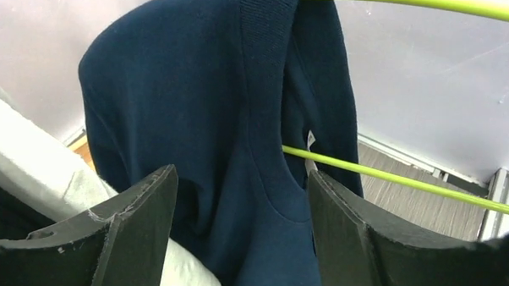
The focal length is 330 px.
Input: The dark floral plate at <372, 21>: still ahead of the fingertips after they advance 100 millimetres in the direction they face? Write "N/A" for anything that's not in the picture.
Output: N/A
Input: Locate a navy t-shirt with one point. Write "N/A" for anything that's not in the picture.
Output: <195, 102>
